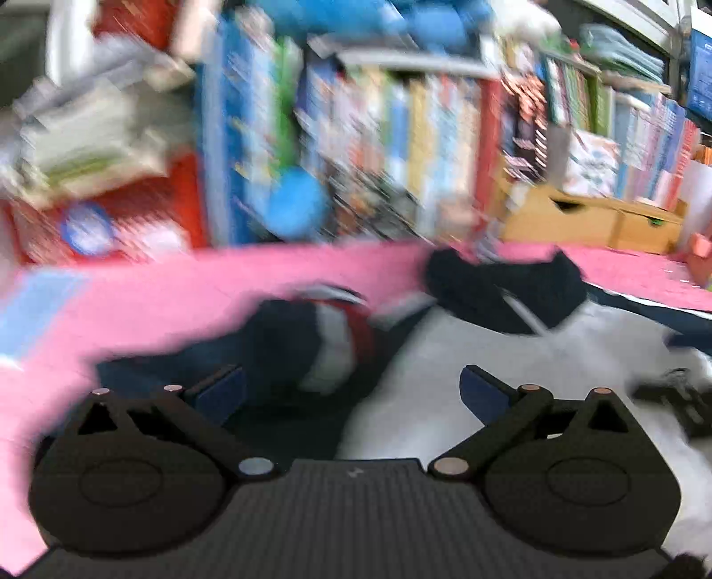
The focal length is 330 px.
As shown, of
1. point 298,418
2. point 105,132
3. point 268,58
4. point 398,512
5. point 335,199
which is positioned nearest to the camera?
point 398,512

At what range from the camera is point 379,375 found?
0.686 ft

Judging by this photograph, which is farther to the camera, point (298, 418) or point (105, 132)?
point (105, 132)

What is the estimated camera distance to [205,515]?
0.043 m

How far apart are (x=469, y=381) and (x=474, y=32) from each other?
420mm

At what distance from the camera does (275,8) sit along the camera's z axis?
257mm

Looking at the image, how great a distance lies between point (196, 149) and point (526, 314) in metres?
0.367

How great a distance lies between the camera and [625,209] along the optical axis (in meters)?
0.387

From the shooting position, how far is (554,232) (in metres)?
0.402

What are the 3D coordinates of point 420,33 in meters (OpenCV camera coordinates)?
(0.079, -0.307, 0.307)

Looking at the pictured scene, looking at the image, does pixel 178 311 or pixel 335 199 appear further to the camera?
pixel 335 199

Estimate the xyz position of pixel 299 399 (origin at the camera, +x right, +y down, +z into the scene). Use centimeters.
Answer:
(-3.4, 6.6, 19.3)

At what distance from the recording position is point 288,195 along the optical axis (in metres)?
0.339

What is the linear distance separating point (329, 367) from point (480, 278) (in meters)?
0.159

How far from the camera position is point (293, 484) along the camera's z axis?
0.178 ft

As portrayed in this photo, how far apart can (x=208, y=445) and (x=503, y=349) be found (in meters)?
0.213

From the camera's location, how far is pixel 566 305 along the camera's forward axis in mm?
270
